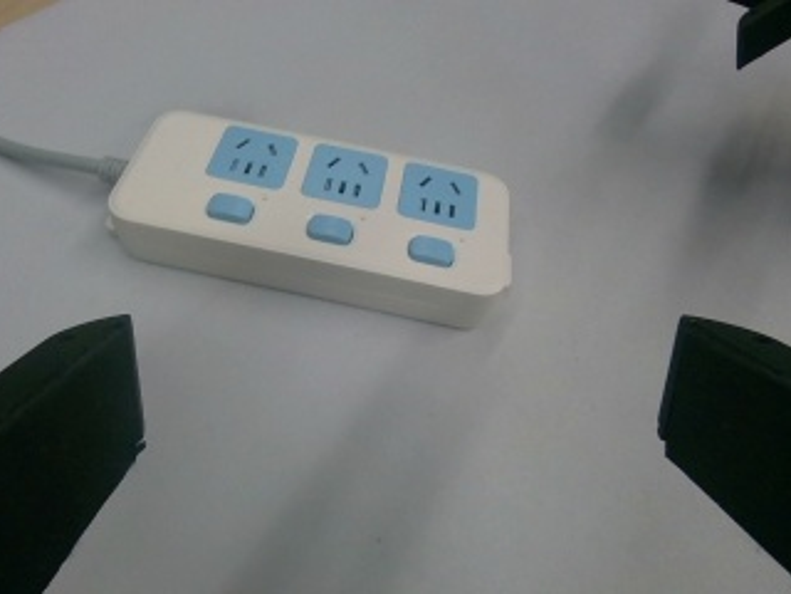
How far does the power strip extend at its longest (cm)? 16.7
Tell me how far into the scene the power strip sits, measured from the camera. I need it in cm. 22.4
